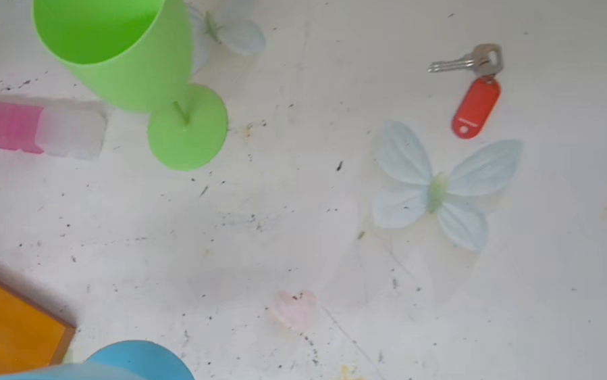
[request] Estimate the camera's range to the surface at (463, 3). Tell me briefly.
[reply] Approximately 415 mm.
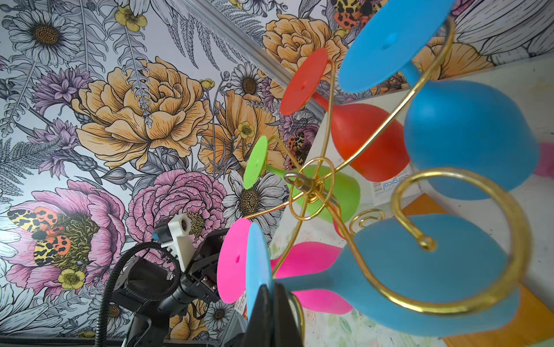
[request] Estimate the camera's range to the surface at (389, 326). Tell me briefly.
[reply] Approximately 109 mm.
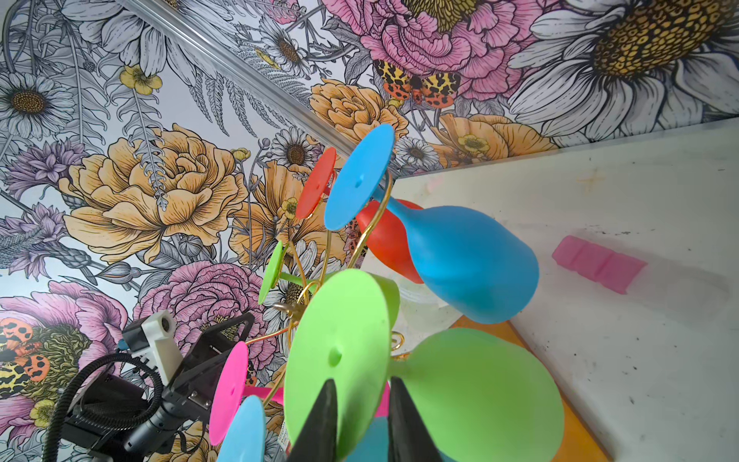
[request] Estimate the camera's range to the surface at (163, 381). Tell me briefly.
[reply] Approximately 343 mm.
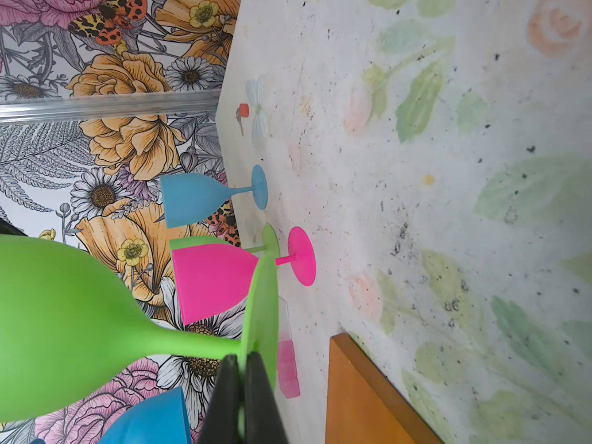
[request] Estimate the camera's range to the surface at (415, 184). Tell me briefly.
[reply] Approximately 230 mm.
